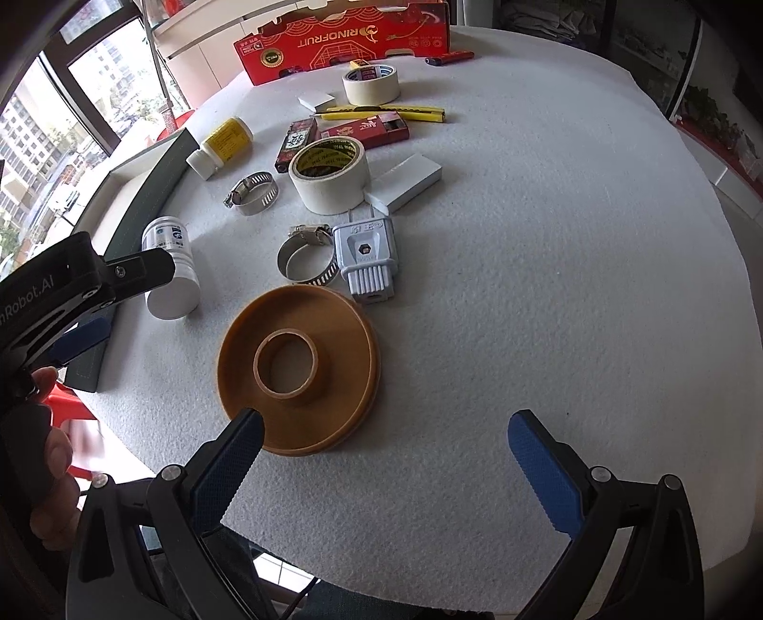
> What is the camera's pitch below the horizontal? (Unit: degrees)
roughly 66°
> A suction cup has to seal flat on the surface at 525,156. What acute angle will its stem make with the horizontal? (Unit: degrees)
roughly 90°
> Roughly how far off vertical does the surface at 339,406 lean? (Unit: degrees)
roughly 84°
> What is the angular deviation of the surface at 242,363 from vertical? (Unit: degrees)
roughly 72°
